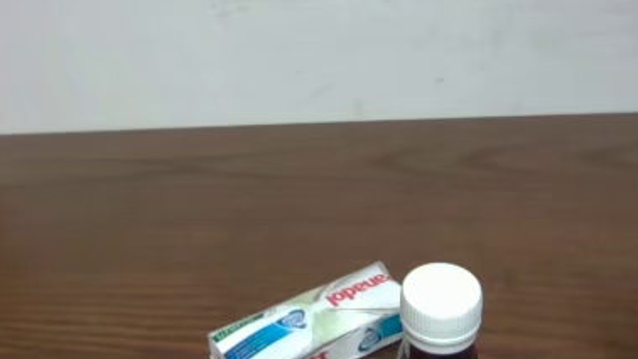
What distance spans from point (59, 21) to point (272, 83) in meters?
0.24

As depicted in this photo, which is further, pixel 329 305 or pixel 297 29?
pixel 297 29

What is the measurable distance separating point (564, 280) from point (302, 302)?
0.18 m

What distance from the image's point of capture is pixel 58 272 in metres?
0.42

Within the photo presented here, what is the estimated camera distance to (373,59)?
59.2 cm

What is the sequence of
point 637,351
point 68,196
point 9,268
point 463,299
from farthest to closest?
point 68,196, point 9,268, point 637,351, point 463,299

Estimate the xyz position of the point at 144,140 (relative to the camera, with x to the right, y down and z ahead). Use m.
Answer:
(-0.201, -0.044, 0.644)

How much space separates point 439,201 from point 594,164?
15.6 cm

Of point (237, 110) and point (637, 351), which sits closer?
point (637, 351)

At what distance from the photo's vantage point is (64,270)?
0.43 metres

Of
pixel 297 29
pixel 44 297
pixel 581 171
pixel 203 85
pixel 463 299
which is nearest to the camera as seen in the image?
pixel 463 299

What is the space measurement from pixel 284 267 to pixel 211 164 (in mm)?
205

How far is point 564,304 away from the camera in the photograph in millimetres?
336

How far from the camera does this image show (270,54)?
23.85 inches

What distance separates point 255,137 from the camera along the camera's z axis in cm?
61.7

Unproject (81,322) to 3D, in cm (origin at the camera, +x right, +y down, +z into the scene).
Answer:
(-15.9, 9.7, 36.8)

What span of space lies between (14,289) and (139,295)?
10.4 cm

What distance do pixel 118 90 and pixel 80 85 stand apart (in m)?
0.05

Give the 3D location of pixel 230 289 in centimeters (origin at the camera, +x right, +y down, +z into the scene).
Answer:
(-6.2, 7.8, 38.5)

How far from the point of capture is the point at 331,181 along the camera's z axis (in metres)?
0.51

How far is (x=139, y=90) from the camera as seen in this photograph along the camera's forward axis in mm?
649

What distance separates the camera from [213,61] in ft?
2.03

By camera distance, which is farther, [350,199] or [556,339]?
[350,199]
